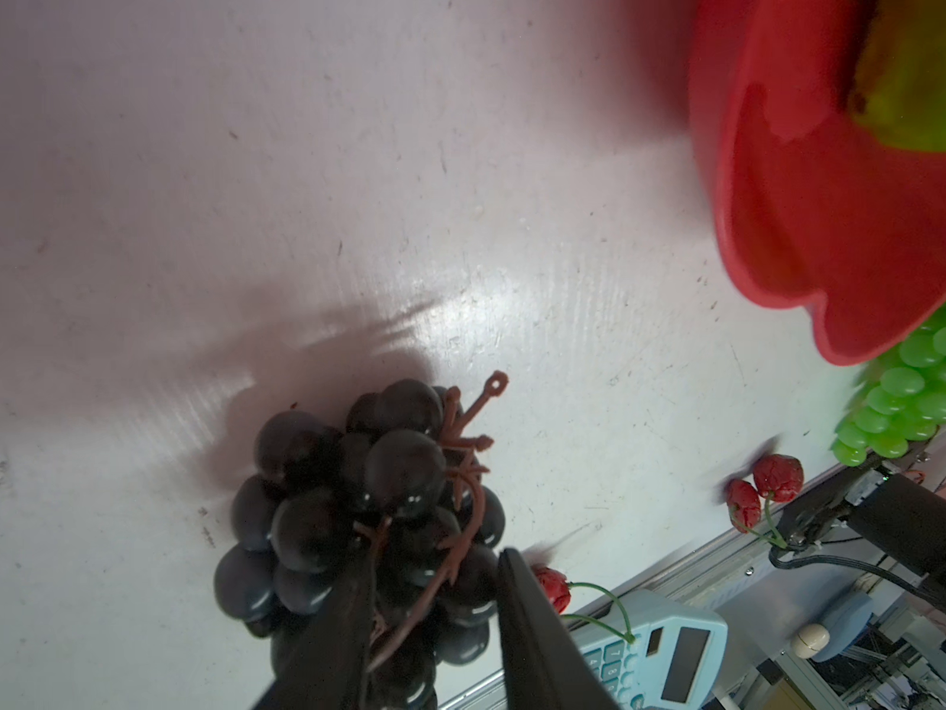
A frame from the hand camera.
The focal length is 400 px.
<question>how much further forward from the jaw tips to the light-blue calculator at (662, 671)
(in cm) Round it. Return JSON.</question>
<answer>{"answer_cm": 10}</answer>
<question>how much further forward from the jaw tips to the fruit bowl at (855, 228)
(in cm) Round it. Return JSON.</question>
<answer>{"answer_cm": 8}</answer>
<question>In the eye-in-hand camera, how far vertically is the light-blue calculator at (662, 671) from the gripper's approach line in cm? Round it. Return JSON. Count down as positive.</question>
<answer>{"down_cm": 25}</answer>
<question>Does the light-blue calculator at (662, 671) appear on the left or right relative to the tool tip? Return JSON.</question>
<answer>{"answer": "right"}</answer>
